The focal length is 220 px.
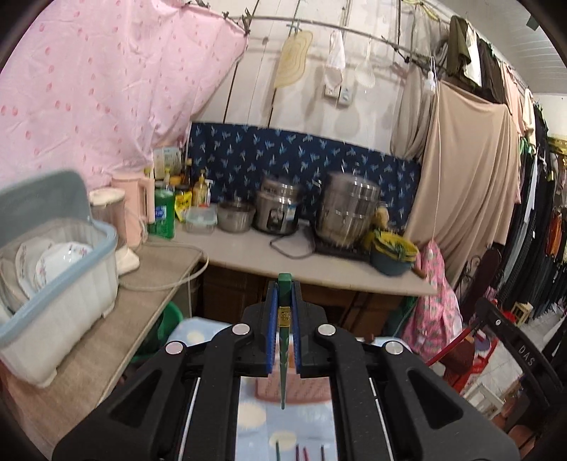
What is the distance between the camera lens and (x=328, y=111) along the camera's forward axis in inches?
46.95

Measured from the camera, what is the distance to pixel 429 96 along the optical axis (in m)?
0.934

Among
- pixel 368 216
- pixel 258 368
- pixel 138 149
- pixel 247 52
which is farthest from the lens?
pixel 247 52

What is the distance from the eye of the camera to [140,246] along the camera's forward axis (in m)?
0.655

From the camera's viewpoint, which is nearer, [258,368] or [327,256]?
[258,368]

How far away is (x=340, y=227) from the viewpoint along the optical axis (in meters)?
0.949

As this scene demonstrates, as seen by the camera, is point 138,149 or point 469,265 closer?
point 138,149

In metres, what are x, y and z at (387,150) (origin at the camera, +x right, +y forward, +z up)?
(0.691, 1.271, 0.529)

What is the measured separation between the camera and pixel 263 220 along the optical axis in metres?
1.042

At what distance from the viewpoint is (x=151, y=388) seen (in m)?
0.046

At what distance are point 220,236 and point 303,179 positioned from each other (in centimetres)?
58.5

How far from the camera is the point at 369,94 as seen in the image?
114.1 centimetres

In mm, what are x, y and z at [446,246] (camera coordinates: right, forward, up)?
(1098, 1174, -110)

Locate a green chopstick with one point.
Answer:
(283, 358)

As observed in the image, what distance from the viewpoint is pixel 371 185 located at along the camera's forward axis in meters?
0.895

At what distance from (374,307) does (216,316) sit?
79.7 centimetres

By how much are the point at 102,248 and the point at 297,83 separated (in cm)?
132.2

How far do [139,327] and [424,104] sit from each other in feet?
5.487
